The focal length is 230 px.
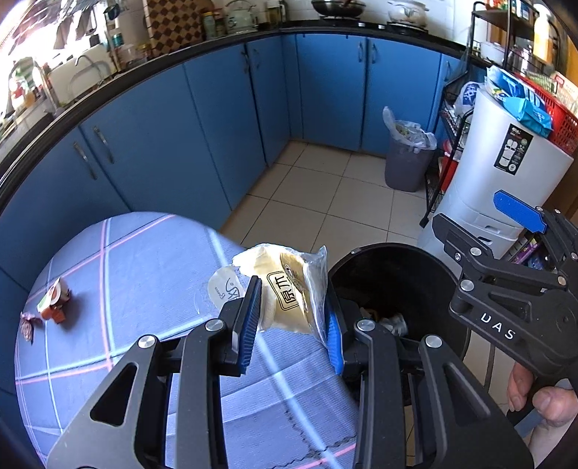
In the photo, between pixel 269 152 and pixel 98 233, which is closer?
pixel 98 233

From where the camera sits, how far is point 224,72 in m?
0.674

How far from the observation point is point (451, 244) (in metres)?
0.108

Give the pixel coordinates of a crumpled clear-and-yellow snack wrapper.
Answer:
(287, 288)

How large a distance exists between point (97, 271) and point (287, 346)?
0.885 feet

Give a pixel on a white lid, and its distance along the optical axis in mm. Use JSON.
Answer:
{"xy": [224, 288], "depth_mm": 135}

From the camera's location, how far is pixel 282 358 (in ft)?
0.537

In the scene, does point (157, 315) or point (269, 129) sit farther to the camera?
point (269, 129)

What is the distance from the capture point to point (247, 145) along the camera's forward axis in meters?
0.997

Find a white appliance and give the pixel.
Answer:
(504, 178)

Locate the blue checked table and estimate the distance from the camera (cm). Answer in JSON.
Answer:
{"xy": [144, 258], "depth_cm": 23.3}

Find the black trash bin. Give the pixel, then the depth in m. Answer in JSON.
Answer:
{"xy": [394, 280], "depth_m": 0.364}

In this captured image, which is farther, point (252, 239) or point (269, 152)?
point (269, 152)

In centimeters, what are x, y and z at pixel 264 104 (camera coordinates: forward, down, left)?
(99.5, -64.5, 12.1)

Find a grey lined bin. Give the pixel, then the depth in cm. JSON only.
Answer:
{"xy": [408, 156], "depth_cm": 92.2}

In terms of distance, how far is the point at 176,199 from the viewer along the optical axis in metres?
0.698

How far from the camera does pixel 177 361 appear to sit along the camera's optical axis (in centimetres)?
6.3

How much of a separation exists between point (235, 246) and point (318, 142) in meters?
1.313

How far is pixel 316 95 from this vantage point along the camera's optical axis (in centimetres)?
110.4

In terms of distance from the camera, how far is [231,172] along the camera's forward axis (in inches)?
37.66

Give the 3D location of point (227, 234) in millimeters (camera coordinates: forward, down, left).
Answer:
(1022, -1, 283)

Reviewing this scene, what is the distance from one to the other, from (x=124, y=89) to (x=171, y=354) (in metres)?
0.635

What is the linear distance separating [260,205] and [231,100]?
0.527 metres
